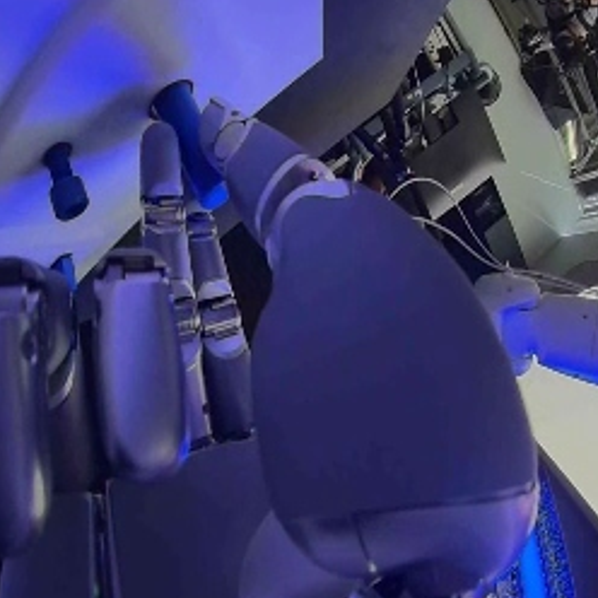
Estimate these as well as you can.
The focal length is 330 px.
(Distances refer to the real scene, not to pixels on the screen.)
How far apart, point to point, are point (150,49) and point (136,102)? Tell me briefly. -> Approximately 2.3 cm.
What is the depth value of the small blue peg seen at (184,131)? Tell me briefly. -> Around 11.2 cm.
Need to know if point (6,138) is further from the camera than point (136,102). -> No.
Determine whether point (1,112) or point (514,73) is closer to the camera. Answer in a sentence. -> Point (1,112) is nearer.
